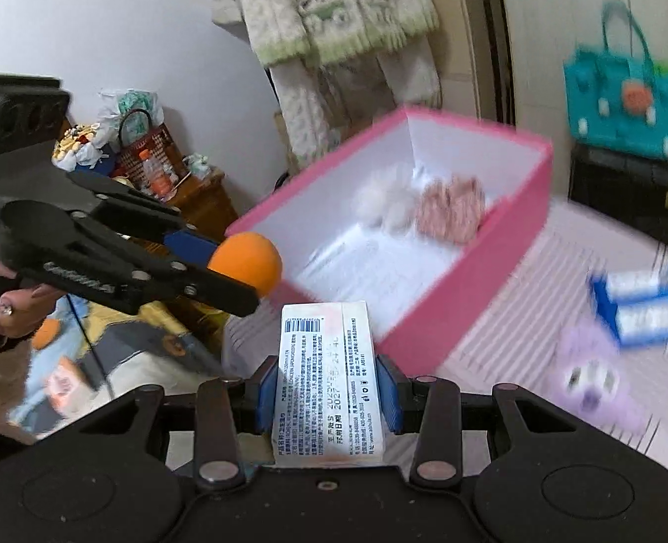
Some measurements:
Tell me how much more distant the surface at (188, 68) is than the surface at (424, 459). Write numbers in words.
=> one hundred eight centimetres
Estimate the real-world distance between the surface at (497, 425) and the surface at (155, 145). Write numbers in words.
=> one hundred twenty-nine centimetres
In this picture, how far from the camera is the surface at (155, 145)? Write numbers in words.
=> one hundred ten centimetres
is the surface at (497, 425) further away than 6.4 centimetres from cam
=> yep
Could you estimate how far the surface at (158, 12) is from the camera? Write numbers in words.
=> ninety-six centimetres
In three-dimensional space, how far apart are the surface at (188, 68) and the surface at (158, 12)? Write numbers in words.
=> twenty-six centimetres
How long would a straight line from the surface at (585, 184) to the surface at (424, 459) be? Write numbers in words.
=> ninety centimetres
